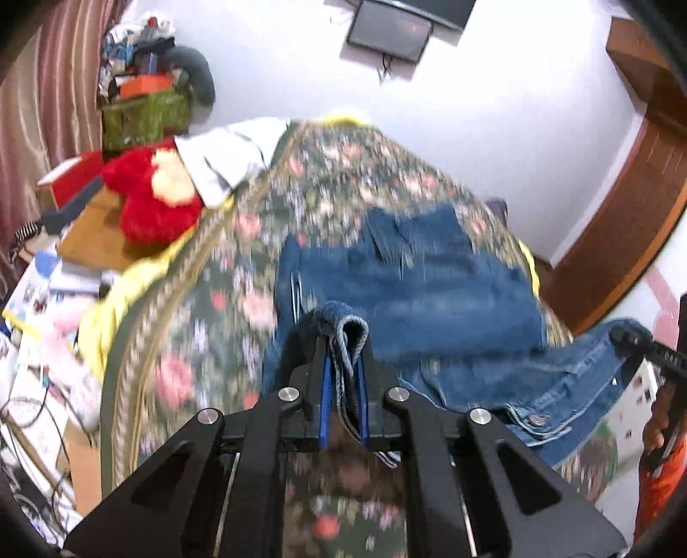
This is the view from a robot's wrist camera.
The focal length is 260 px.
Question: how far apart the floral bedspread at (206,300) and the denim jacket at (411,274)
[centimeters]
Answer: Approximately 31.5 centimetres

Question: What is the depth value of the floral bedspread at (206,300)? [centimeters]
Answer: Approximately 27.9 centimetres

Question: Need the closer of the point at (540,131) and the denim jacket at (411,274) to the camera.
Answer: The denim jacket at (411,274)

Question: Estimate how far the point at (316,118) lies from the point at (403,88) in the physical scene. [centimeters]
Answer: Approximately 52.9 centimetres

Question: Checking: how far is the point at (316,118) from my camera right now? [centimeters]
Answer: Approximately 132.2 centimetres

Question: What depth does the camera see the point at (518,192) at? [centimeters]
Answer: Approximately 153.5 centimetres

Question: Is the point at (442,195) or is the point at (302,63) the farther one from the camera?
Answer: The point at (302,63)

